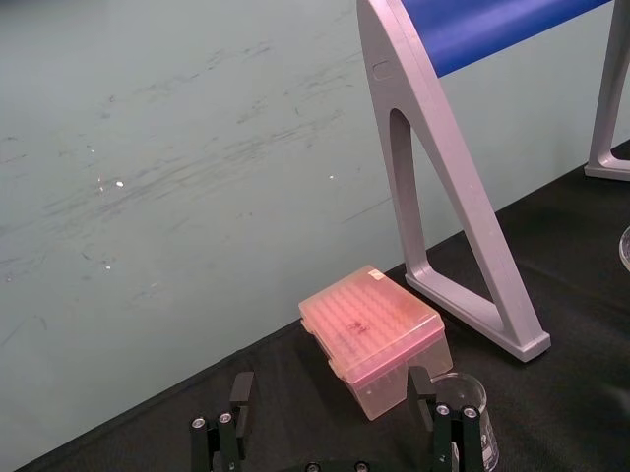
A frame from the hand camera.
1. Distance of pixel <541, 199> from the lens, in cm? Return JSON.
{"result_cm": 43.2}
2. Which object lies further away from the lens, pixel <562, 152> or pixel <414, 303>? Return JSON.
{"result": "pixel <562, 152>"}
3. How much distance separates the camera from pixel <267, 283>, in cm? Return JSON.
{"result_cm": 72.9}
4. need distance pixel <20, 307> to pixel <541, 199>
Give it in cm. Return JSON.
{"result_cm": 76.8}
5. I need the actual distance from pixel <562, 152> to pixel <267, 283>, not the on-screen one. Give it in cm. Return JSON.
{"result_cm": 69.0}
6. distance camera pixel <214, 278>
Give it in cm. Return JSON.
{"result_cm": 69.7}
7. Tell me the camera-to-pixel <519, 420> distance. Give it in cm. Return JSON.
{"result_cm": 23.3}
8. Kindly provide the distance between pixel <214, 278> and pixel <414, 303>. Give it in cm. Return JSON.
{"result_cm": 48.5}
